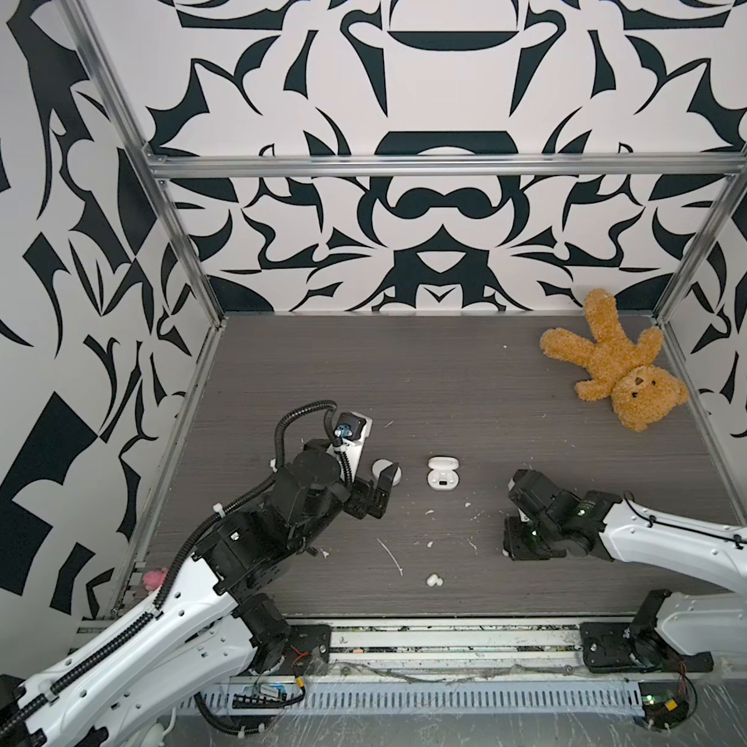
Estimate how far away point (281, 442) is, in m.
0.51
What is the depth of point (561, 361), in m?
1.12
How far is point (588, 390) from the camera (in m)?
1.05
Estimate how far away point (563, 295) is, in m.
1.25
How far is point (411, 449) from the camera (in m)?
1.00
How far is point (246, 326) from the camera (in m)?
1.22
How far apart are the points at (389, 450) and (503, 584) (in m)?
0.34
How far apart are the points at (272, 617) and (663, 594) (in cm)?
55.9
